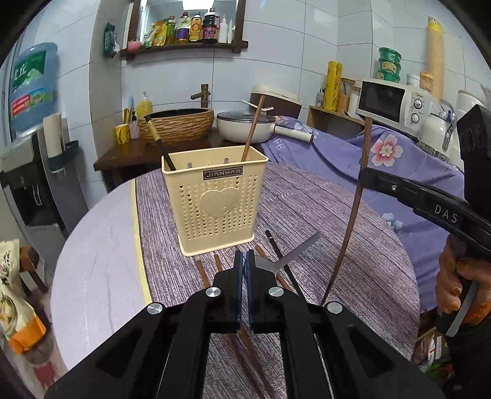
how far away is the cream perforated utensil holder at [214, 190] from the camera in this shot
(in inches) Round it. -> Maybe 10 in.
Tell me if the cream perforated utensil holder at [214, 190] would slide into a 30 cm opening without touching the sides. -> Yes.
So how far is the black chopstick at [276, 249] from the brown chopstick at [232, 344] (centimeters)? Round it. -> Estimated: 18 cm.
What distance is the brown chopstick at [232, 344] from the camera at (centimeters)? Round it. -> Maybe 18 cm.
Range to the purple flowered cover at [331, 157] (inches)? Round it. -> About 30 in.
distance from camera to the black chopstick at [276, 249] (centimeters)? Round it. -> It's roughly 32 cm from the lens.
